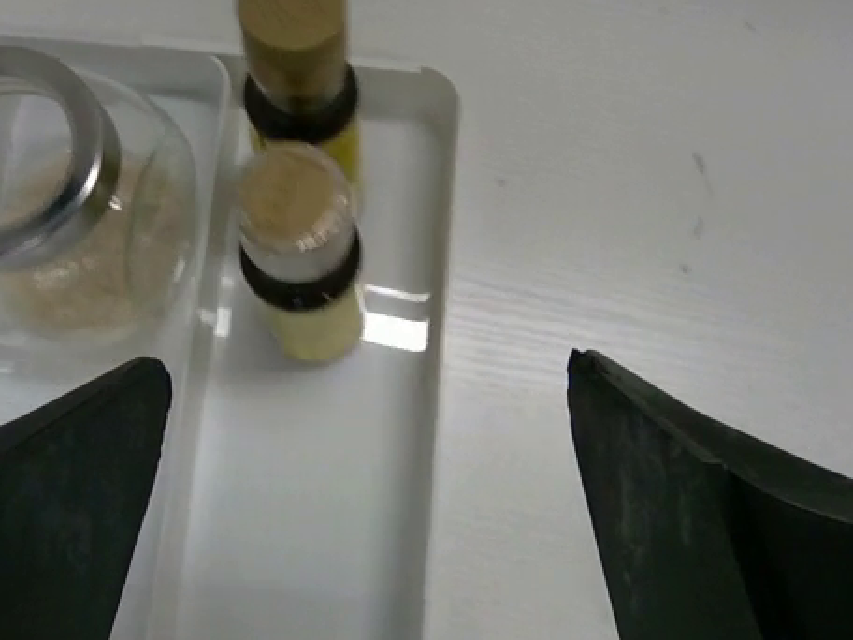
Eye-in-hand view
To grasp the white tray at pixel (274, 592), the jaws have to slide left.
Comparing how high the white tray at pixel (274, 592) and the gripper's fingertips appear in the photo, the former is lower.
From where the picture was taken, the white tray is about 0.291 m away.
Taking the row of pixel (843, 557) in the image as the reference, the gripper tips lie above it.
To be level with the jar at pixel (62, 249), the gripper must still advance 0.067 m.
